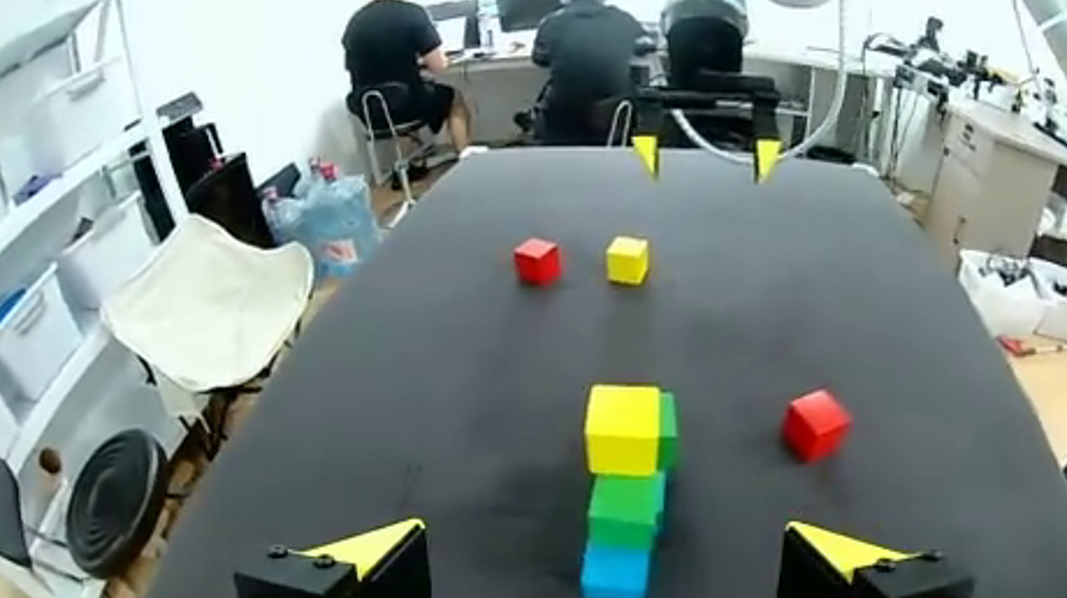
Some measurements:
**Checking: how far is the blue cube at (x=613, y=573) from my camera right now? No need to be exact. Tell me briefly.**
The blue cube at (x=613, y=573) lies at roughly 22 cm from the camera.

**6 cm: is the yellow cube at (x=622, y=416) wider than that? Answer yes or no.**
no

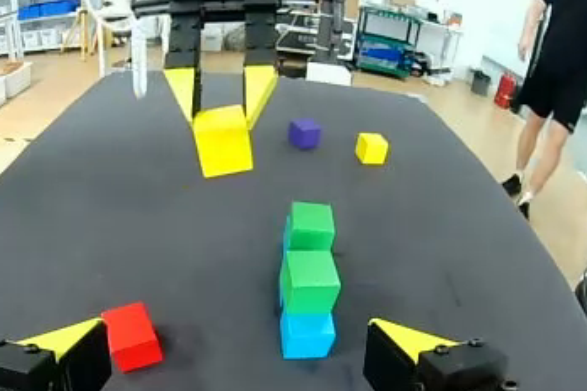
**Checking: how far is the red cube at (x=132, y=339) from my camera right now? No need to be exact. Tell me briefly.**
The red cube at (x=132, y=339) lies at roughly 19 cm from the camera.

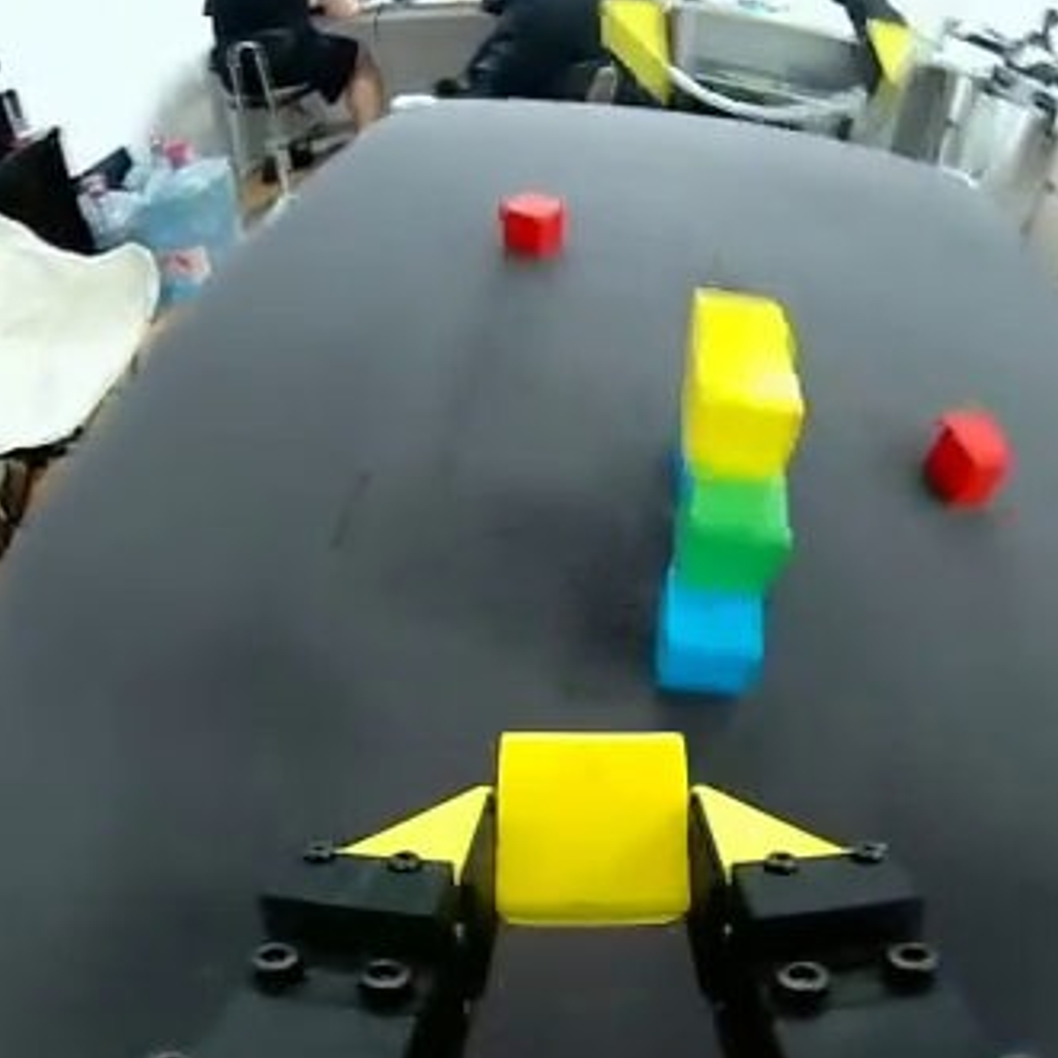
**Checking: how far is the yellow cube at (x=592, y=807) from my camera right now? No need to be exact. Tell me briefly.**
The yellow cube at (x=592, y=807) lies at roughly 10 cm from the camera.

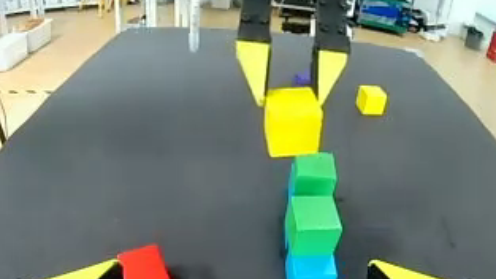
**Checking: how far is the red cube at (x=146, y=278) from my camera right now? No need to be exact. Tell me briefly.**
The red cube at (x=146, y=278) lies at roughly 19 cm from the camera.

